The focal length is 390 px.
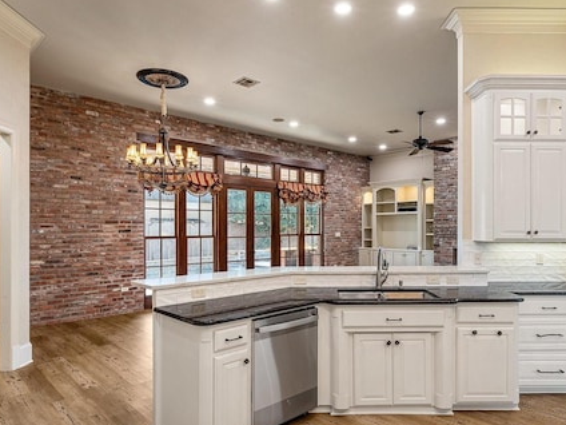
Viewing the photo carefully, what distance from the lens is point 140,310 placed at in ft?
21.1

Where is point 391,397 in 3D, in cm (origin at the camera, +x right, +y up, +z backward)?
(81, -137, -282)

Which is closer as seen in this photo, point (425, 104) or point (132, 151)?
point (132, 151)

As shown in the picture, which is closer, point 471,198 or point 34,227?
point 471,198

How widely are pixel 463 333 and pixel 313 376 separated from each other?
1.17 metres

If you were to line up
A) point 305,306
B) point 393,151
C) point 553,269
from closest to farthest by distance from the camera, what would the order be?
point 305,306, point 553,269, point 393,151

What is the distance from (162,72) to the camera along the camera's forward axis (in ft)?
16.3

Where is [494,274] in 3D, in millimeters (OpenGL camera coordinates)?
(2049, -600, -3642)

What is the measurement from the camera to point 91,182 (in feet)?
19.6

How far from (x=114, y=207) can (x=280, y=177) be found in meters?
3.50

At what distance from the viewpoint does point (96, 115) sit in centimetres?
610

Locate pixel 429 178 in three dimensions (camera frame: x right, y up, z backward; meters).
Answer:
(3.33, 0.77, -8.72)

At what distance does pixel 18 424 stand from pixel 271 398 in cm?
185

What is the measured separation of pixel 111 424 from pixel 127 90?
173 inches

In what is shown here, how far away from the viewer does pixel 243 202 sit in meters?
7.85

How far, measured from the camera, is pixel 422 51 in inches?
170

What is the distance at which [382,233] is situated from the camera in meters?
9.71

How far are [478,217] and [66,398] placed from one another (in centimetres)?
388

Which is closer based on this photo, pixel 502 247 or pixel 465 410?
pixel 465 410

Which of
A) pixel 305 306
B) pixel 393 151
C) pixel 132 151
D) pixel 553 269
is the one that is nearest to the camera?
pixel 305 306

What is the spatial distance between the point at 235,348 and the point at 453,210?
686 cm

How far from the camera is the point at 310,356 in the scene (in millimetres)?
2851

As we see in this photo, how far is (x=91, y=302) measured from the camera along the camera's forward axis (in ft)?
19.4
